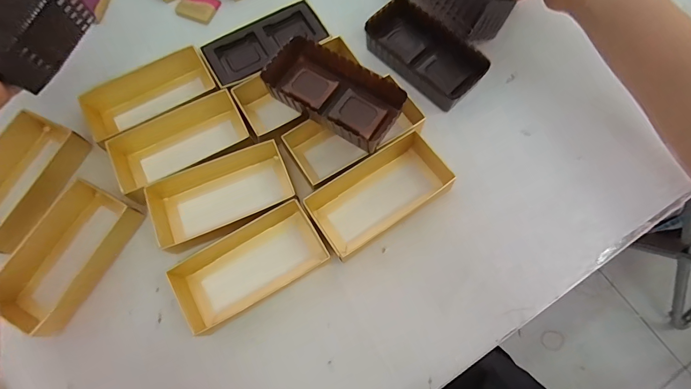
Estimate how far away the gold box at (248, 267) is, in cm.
31.0
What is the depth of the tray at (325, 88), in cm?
31.5
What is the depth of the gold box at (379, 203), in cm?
32.0
